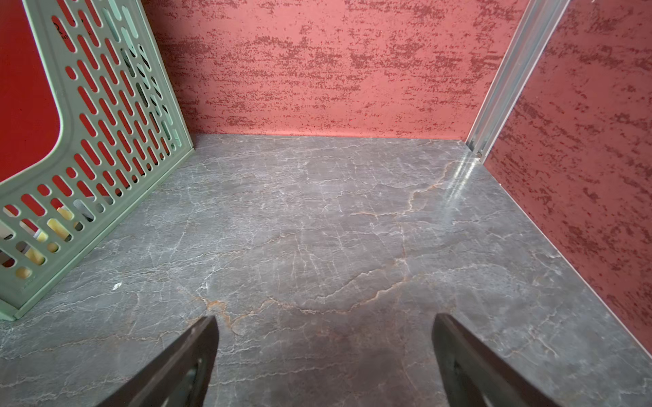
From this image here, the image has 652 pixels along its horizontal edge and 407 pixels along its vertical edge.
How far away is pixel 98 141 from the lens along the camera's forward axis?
23.3 cm

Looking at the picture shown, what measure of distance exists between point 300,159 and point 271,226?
13.7 cm

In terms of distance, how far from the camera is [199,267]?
0.745 feet

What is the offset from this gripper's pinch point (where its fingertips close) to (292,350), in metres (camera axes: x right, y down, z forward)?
(-0.023, 0.060, 0.083)

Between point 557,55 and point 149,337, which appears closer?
point 149,337

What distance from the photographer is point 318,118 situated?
438 millimetres

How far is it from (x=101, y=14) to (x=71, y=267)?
0.230 metres

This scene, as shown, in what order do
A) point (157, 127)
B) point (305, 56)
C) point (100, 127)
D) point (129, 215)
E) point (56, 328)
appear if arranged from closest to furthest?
point (56, 328)
point (100, 127)
point (129, 215)
point (157, 127)
point (305, 56)

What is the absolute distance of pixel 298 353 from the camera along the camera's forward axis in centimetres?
17.7

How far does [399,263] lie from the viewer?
0.237m

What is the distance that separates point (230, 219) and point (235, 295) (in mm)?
92

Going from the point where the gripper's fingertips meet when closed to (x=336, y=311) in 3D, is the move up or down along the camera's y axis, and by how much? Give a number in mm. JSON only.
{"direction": "down", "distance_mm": 42}

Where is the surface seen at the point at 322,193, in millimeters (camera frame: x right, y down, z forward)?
(1, -7, 311)

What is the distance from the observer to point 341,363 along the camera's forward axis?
0.569ft

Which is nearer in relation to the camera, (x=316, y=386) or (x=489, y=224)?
(x=316, y=386)

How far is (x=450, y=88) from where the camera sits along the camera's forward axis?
40.4 cm

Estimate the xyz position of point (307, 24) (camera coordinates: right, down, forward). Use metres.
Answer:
(-0.022, -0.246, 0.345)

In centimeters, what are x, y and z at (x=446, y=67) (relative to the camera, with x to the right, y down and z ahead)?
(20.9, -20.6, 38.4)

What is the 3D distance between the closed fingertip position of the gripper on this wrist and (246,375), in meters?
0.114

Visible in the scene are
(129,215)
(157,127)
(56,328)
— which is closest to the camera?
(56,328)

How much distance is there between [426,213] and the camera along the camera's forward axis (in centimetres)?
29.0

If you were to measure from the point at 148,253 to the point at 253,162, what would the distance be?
0.176m

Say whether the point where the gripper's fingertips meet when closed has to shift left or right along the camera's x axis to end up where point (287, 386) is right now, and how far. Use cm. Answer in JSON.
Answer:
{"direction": "left", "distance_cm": 2.5}

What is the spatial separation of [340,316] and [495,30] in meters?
0.448

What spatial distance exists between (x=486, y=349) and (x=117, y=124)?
35.0 centimetres

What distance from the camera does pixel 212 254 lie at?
23.9 centimetres

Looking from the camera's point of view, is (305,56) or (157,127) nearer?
(157,127)
